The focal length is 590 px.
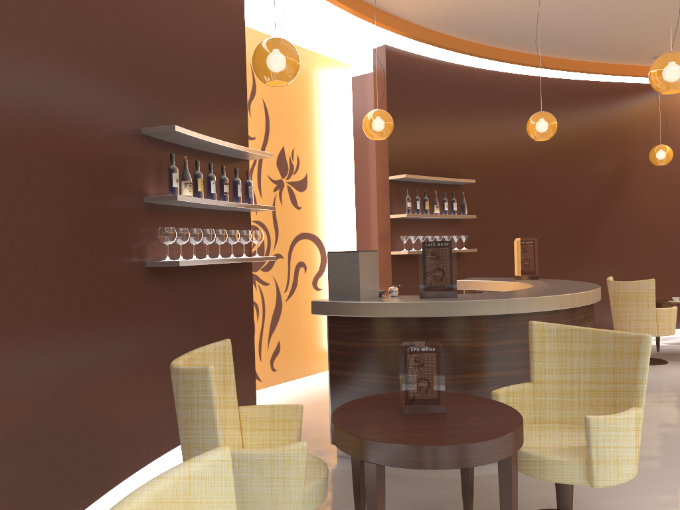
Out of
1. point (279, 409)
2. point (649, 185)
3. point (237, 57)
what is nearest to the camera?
point (279, 409)

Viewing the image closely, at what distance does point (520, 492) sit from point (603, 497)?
1.47 ft

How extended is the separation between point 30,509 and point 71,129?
1.88 m

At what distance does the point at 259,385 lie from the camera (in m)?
6.20

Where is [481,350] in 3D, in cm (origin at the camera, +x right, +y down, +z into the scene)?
(93, 62, 386)

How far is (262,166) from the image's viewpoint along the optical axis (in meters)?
6.28

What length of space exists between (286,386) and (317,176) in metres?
2.44

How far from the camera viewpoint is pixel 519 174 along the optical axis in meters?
8.12

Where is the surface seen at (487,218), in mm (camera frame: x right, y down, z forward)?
(1972, -483, 7859)

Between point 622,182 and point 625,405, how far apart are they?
6640 mm

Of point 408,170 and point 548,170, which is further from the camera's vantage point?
point 548,170

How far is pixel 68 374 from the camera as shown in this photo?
304 cm

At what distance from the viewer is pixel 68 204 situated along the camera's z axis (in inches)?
121

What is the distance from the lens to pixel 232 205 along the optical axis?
14.5 feet

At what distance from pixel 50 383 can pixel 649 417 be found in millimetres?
4468

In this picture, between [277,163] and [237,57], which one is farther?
[277,163]

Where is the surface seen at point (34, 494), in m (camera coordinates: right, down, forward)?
(-1.42, 1.11, 2.73)

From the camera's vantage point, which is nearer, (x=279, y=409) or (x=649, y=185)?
(x=279, y=409)

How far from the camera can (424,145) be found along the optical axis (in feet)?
23.7

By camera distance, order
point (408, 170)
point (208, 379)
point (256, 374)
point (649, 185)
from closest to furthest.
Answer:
1. point (208, 379)
2. point (256, 374)
3. point (408, 170)
4. point (649, 185)

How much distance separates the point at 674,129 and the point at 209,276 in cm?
773

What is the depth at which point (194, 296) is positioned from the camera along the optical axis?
4.38m

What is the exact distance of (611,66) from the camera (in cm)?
843
